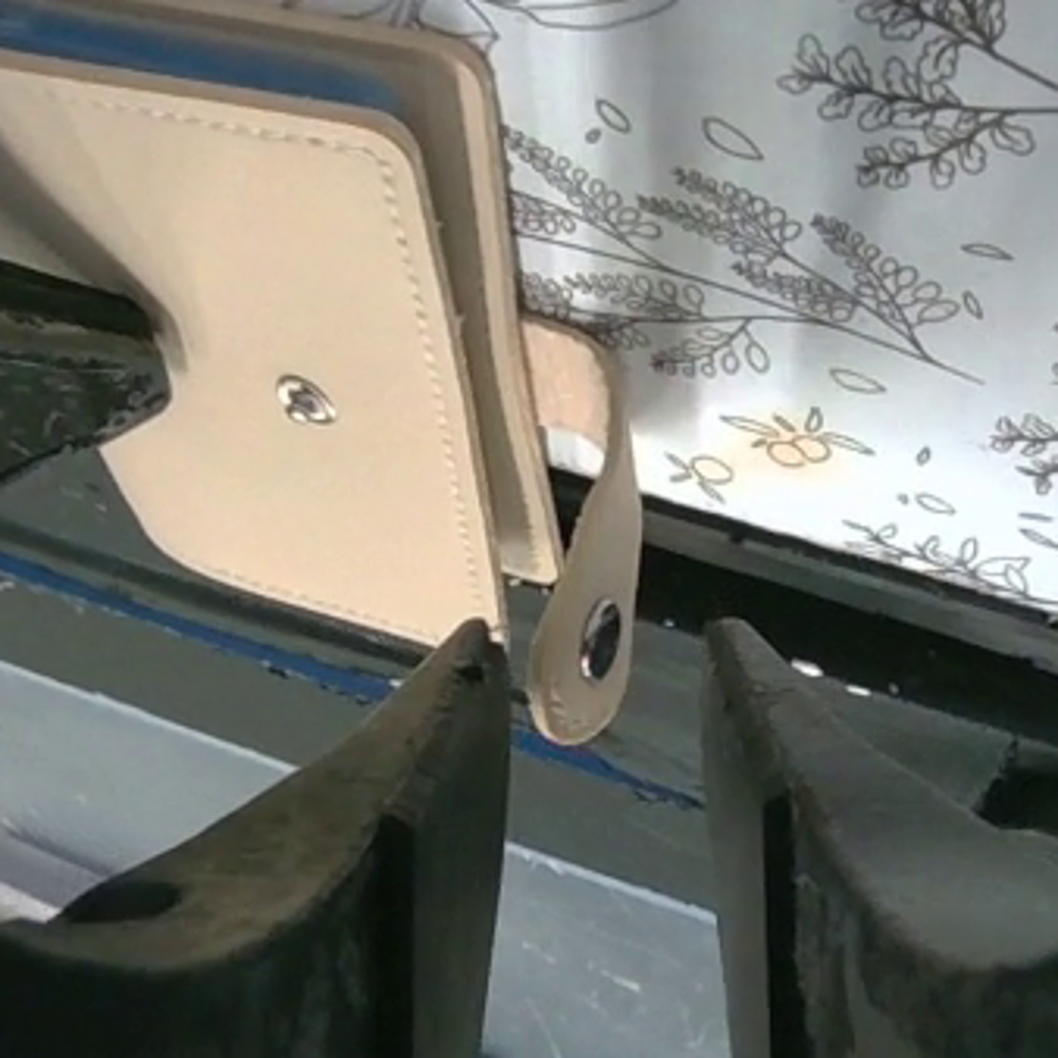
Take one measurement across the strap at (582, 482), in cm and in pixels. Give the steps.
Actual span ≈ 5.2 cm
Edges: (581, 332), (585, 739)
Span in the image = √((585 − 581)² + (739 − 332)²) = 407 px
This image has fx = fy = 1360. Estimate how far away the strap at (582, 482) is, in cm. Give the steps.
Depth = focal length × actual span ÷ span in the image = 1360 × 5.2 ÷ 407 = 17.4 cm
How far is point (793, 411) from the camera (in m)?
0.173
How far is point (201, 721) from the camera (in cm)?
34.0
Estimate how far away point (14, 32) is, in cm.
15.6
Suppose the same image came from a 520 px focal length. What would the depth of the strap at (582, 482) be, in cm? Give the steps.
Depth = focal length × actual span ÷ span in the image = 520 × 5.2 ÷ 407 = 6.6 cm
